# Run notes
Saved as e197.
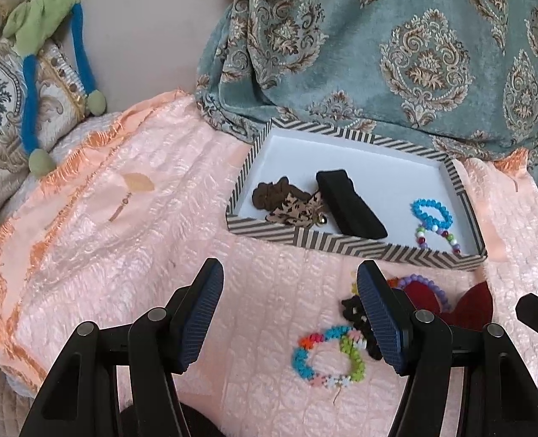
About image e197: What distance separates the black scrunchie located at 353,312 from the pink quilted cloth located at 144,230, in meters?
0.242 meters
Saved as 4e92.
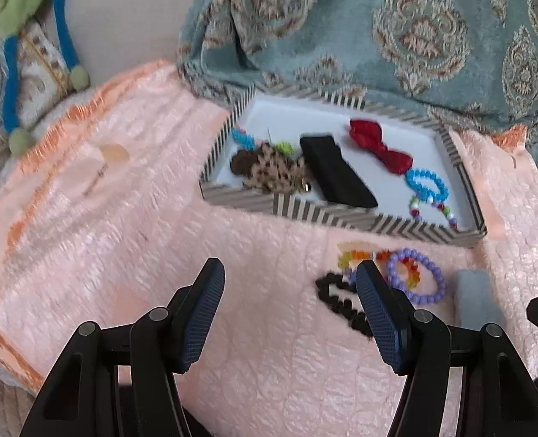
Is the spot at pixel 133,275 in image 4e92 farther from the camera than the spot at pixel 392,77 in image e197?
no
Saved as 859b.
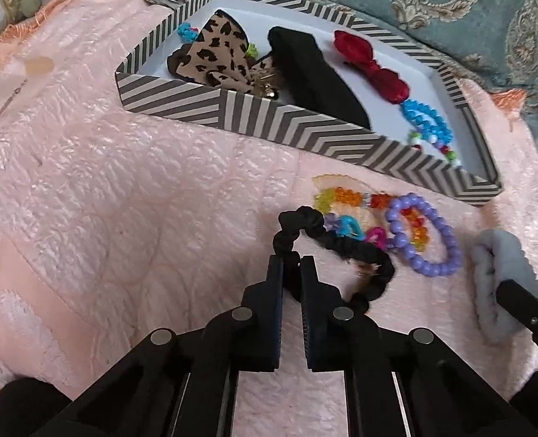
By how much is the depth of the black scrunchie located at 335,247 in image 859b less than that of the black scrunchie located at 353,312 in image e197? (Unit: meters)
0.091 meters
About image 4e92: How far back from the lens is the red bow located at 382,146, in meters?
0.320 meters
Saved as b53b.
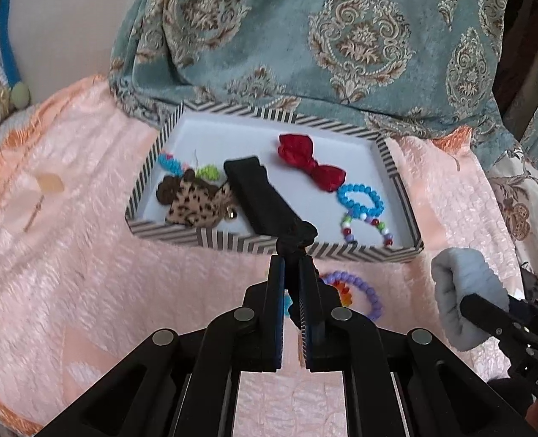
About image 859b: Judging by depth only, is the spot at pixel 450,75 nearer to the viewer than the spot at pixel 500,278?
no
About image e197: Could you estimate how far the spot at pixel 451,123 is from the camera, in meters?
0.421 meters
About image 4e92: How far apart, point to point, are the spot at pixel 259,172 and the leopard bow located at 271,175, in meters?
0.013 meters
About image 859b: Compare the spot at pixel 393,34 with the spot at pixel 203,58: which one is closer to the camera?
the spot at pixel 203,58
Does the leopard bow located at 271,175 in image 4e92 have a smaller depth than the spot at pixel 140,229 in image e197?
yes
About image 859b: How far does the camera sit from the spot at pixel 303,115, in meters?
0.144 meters
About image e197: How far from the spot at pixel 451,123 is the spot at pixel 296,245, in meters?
0.435 meters
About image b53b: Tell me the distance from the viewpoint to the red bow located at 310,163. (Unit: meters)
0.338 meters
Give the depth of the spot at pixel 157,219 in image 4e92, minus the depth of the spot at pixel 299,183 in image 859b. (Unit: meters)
0.095 meters
